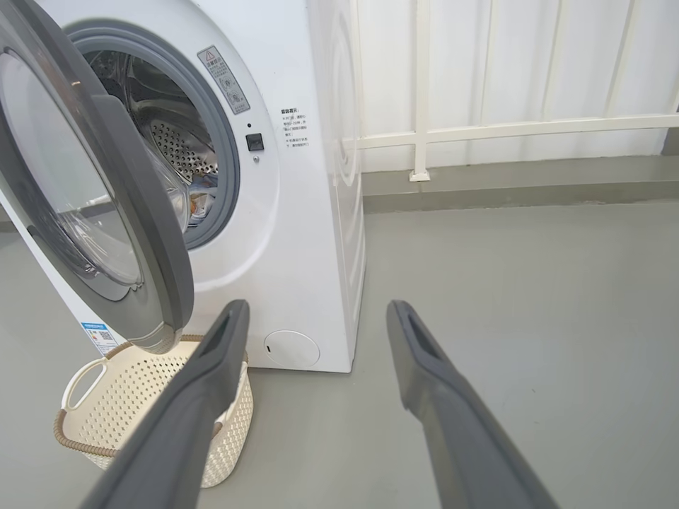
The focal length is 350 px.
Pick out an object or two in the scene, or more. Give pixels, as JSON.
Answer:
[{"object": "drum", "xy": [177, 144]}]

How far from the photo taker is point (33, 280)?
3.559ft

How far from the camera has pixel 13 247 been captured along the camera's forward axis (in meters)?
1.338

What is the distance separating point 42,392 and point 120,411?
0.269m

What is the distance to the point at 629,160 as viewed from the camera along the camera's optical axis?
3.993 ft

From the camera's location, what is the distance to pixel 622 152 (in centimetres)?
122.6

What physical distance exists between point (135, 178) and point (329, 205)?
0.253 m

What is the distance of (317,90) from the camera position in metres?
0.386

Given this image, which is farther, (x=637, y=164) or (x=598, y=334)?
(x=637, y=164)

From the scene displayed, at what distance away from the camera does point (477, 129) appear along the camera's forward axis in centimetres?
115.5

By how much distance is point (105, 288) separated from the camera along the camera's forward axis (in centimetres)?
47.1

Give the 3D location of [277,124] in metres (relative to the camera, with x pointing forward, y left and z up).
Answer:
(0.404, 0.074, 0.153)

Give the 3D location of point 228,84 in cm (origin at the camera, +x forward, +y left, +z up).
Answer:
(39.9, 13.2, 20.2)

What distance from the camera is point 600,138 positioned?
1211mm

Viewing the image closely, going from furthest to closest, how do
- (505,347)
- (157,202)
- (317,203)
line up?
(505,347) → (317,203) → (157,202)

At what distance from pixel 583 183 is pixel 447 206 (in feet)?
1.299

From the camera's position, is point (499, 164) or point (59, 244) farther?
point (499, 164)

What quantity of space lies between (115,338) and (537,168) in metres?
1.345
